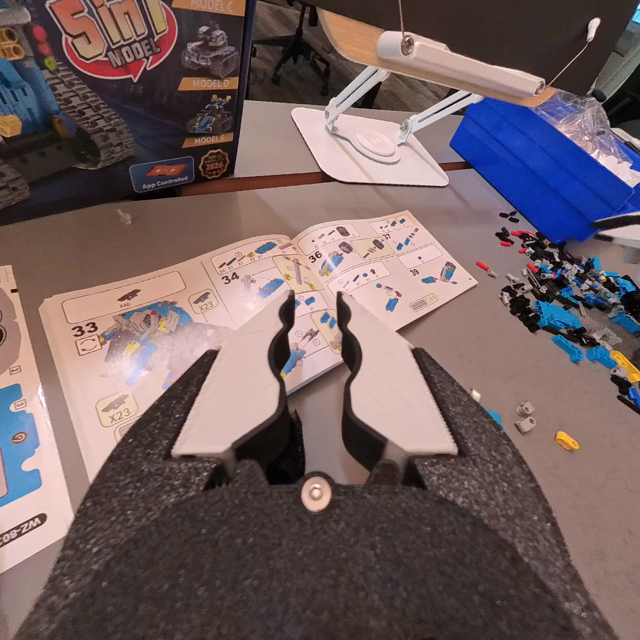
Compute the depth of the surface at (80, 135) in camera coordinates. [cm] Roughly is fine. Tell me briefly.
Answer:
17 centimetres.
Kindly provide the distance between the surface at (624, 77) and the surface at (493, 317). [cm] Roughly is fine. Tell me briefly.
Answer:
Somewhere around 685 centimetres.
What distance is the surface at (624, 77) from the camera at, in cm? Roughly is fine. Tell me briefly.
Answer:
Approximately 406 centimetres.
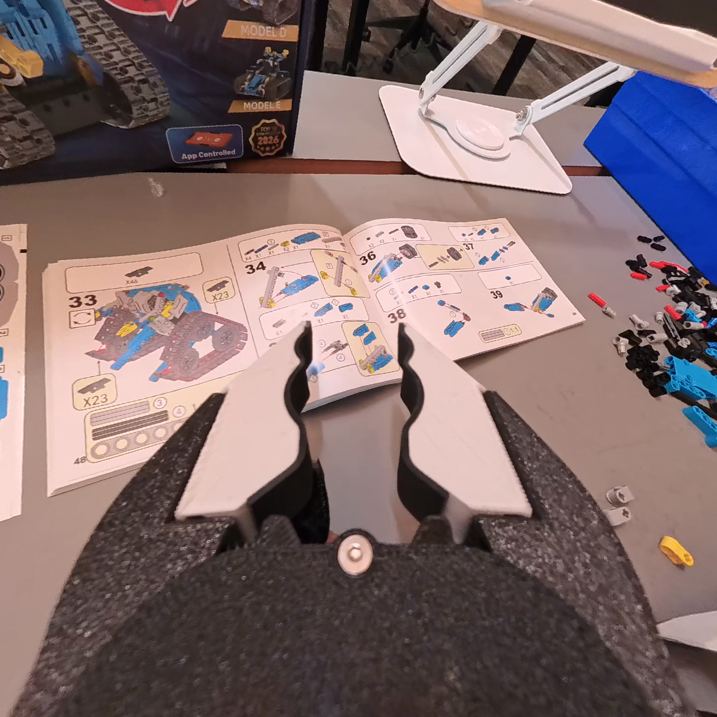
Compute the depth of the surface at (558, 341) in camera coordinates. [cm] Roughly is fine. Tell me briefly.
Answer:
25 centimetres.
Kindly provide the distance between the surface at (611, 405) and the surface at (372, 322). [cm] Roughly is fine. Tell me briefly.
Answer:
Somewhere around 20 centimetres.
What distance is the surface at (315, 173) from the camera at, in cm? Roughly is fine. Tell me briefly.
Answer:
Approximately 27 centimetres.
